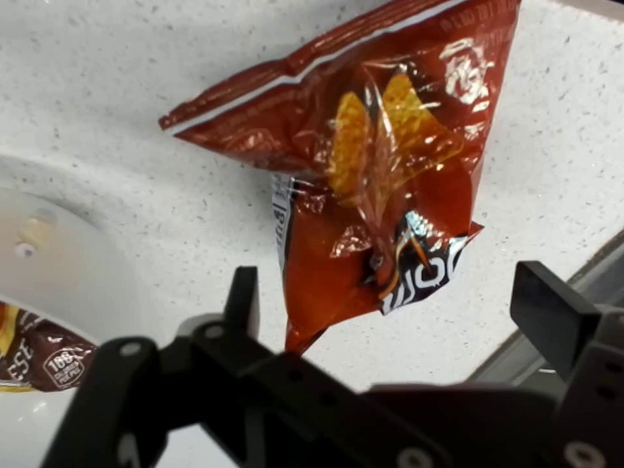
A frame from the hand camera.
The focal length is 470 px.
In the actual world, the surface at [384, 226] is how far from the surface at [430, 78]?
5.2 cm
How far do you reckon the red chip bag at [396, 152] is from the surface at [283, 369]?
9.6 cm
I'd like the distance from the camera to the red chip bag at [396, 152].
16.3 cm
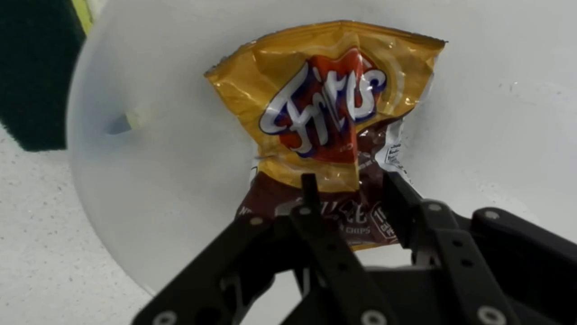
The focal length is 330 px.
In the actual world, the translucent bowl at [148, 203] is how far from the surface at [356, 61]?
12.4 cm
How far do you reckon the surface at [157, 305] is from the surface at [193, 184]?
12.3 cm
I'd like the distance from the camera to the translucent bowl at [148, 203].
16.5 cm
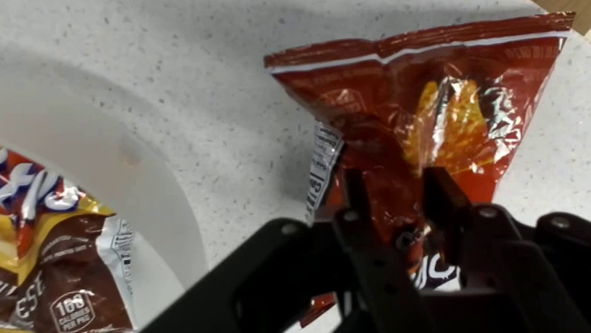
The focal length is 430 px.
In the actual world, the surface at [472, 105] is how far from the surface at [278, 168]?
11.0 cm
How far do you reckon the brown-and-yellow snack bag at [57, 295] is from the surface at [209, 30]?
15.5 cm
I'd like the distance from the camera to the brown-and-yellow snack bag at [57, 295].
22.8 cm
